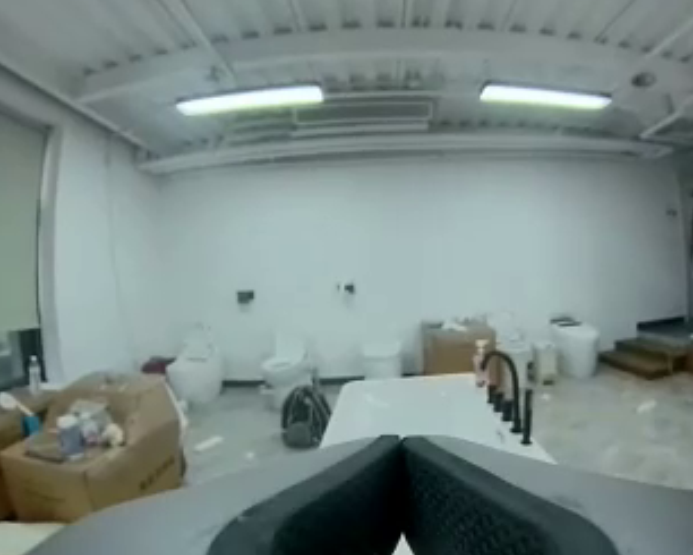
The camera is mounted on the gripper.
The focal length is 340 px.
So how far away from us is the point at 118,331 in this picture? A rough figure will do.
approx. 3.2 metres
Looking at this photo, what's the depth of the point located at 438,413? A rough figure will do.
approx. 1.4 metres
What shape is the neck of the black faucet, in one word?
Curved
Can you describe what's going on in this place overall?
This is a large white-walled room with several toilets lined up near the far wall and a white surface with a black faucet in the middle. Open cardboard boxes holding assorted items sit on the left, and a few wooden steps are on the right. The dark tips of a gripper show at the bottom of the view.
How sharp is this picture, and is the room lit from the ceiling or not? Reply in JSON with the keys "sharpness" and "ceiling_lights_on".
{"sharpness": "somewhat blurry", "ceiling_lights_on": true}
